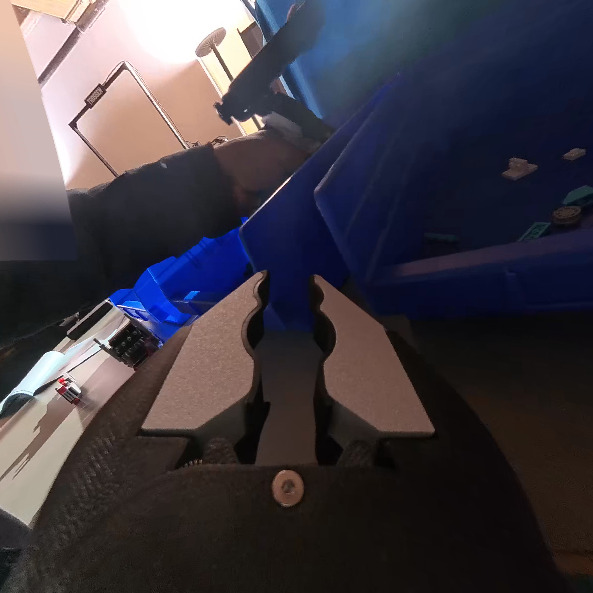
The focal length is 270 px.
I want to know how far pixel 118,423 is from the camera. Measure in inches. 2.5 in.
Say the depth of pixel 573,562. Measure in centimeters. 8.2 cm.
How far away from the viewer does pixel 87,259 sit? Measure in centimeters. 27.3 cm.
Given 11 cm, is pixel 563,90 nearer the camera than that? No.
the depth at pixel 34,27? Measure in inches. 117.8 in.
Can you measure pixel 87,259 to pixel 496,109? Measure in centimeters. 44.3 cm.
